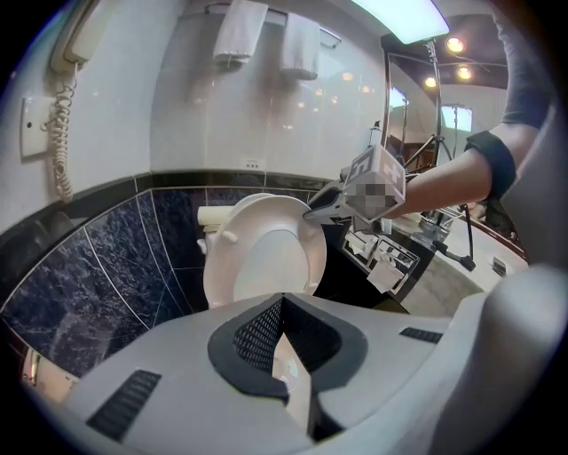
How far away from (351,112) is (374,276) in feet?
2.57

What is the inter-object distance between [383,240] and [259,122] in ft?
2.10

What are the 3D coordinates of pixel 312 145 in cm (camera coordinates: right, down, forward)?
(14.0, -36.0, 54.1)

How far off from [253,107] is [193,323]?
1.992 feet

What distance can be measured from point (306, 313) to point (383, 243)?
496mm

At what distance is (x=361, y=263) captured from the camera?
1.689 feet

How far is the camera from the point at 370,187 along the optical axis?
0.15 metres

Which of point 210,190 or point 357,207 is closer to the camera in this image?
point 357,207

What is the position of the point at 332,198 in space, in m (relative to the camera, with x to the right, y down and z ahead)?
(0.109, -0.058, 0.274)

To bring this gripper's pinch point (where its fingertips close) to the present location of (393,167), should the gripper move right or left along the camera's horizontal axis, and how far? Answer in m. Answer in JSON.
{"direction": "right", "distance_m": 0.146}

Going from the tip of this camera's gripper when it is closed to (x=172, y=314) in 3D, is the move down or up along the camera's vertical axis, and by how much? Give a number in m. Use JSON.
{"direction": "down", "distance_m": 0.361}

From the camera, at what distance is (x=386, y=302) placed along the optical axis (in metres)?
0.64

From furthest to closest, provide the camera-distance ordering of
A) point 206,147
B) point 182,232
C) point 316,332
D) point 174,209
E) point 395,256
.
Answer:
point 182,232 → point 174,209 → point 206,147 → point 395,256 → point 316,332

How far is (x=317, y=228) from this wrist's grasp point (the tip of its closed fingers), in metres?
0.22

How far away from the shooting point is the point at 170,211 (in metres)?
0.46

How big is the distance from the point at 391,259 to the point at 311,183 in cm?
46.6

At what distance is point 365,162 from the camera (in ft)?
0.52

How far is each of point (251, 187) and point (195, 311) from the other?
904 millimetres

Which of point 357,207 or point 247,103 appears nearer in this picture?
point 357,207

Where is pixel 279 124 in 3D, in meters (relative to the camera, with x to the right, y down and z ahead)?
(-0.010, -0.400, 0.460)

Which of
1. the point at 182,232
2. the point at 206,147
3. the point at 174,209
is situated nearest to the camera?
the point at 206,147

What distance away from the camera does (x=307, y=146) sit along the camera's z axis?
536mm

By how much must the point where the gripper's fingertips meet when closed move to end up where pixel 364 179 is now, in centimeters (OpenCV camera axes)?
(9.6, -11.2, 3.8)

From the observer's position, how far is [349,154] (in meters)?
0.62

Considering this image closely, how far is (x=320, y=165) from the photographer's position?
59.8cm

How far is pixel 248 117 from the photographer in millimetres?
413

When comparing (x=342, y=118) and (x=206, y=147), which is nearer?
(x=206, y=147)
